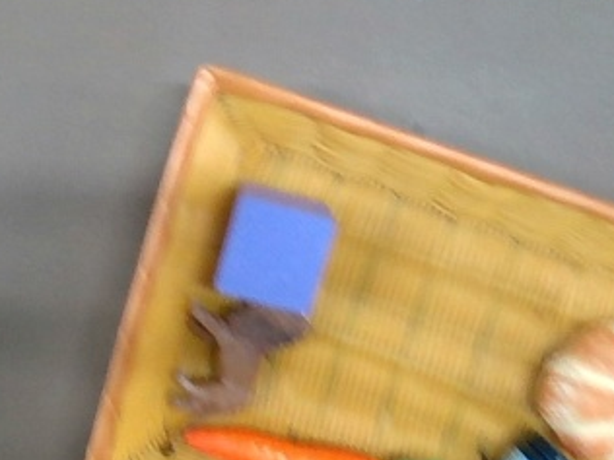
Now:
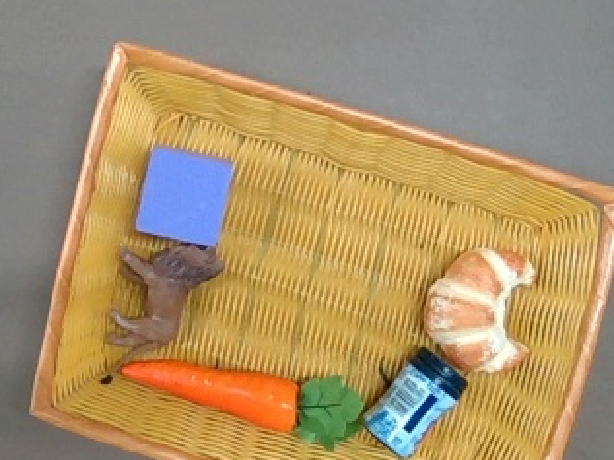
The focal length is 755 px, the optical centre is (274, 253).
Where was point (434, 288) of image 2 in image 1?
[554, 365]
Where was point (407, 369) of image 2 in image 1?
[513, 455]
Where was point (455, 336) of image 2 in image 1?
[577, 425]
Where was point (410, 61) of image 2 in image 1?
[544, 94]
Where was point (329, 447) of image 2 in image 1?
out of view
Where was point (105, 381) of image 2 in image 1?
[166, 450]
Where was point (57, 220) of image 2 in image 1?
[117, 259]
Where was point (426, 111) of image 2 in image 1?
[558, 155]
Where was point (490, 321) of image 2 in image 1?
out of view
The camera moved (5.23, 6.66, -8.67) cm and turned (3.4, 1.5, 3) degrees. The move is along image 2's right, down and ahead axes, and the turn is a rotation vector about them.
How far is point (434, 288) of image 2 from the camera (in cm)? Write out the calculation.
Same point in image 1: (554, 365)
Lens distortion: small
Corrected for the turn = (554, 365) rotated by (-3.4, -1.5, -3) degrees = (541, 396)
Shift in y = 396 − 288 = 108 px
Pixels from centre = 396 − 253 = 143 px
Depth = (focal length × move down − pixels from centre × move ahead) / shift = (755 × 6.66 − 143 × (-8.67)) / 108 = (5028.3 − (-1239.81)) / 108 = 6268.11 / 108 = 58.0 cm
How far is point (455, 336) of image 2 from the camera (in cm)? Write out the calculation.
Same point in image 1: (577, 425)
Lens distortion: small
Corrected for the turn = (577, 425) rotated by (-3.4, -1.5, -3) degrees = (568, 455)
Shift in y = 455 − 336 = 119 px
Pixels from centre = 455 − 253 = 202 px
Depth = (focal length × move down − pixels from centre × move ahead) / shift = (755 × 6.66 − 202 × (-8.67)) / 119 = (5028.3 − (-1751.34)) / 119 = 6779.64 / 119 = 57.0 cm
